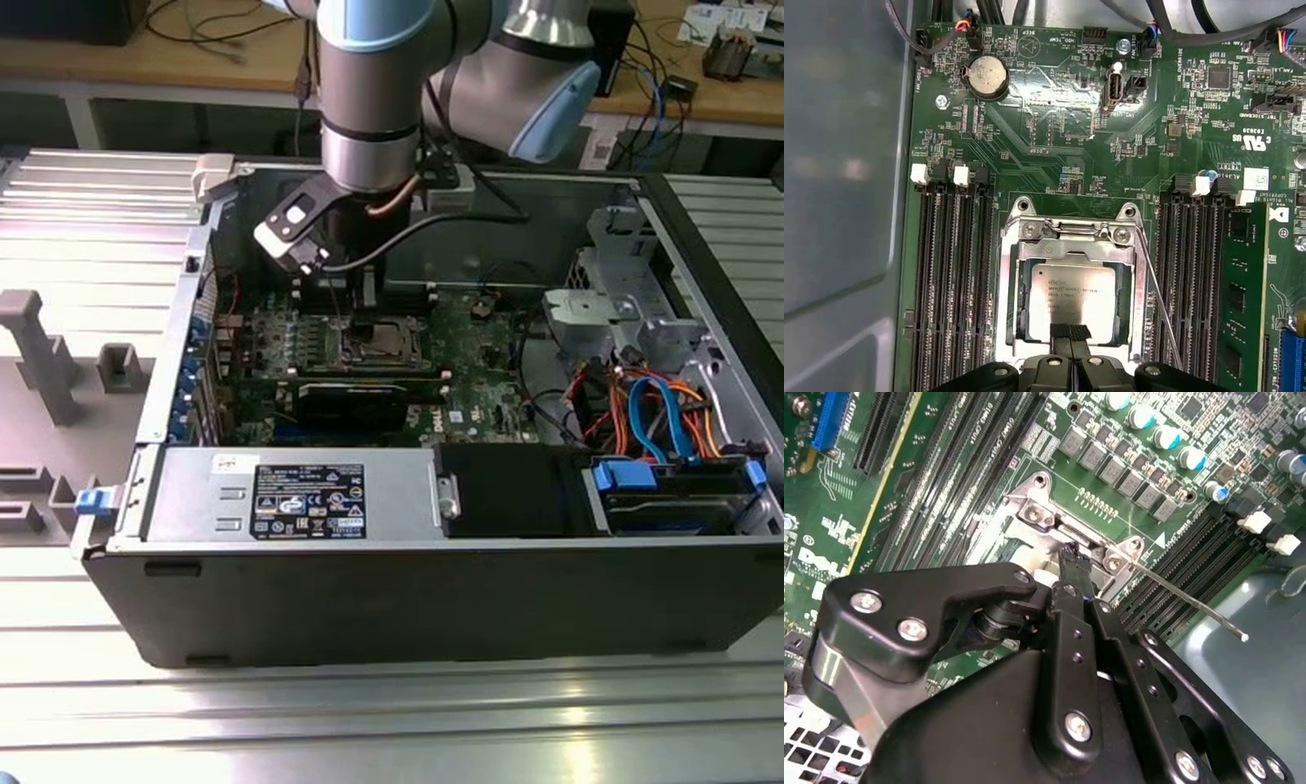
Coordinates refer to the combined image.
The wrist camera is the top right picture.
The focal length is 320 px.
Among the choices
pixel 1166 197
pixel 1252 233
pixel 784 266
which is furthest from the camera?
pixel 1166 197

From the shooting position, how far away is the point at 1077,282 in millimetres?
161

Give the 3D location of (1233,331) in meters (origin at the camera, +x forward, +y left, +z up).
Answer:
(0.151, -0.090, -0.062)

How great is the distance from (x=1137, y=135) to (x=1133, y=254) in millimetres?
62

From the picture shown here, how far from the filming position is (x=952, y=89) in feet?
0.564

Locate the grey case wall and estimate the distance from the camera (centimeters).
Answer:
(841, 164), 12.1 centimeters

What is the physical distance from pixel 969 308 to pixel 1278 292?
0.163 meters

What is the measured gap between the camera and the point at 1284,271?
0.552 feet

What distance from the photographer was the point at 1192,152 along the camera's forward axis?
6.70 inches

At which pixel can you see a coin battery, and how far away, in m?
[986,75], 0.166 m

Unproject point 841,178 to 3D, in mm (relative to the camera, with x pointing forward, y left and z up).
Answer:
(121, 77, 8)

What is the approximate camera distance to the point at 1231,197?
15.9 centimetres

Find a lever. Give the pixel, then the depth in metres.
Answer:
[1161,303], 0.167 metres

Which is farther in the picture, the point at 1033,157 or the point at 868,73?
the point at 1033,157

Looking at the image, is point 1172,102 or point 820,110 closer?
point 820,110

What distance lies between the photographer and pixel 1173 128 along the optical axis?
0.552 ft

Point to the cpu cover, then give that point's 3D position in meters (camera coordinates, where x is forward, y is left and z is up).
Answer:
(1069, 252), at (0.163, -0.012, -0.026)

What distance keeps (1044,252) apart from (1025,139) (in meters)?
0.060

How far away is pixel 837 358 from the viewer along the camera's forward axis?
5.03 inches

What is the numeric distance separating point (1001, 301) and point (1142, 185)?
3.77 inches

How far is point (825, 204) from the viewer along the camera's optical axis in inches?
4.45
